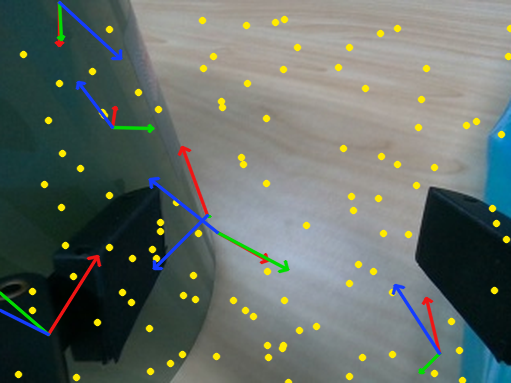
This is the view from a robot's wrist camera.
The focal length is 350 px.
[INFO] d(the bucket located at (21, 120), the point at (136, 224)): 1.3 inches
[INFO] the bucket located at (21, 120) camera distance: 3.0 inches
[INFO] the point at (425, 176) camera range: 7.7 inches
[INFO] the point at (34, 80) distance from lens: 2.5 inches
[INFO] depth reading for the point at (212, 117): 10.4 inches
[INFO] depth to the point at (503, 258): 2.7 inches
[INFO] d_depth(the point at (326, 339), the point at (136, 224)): 2.9 inches
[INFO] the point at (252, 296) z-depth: 6.8 inches
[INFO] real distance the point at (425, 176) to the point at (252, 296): 4.6 inches
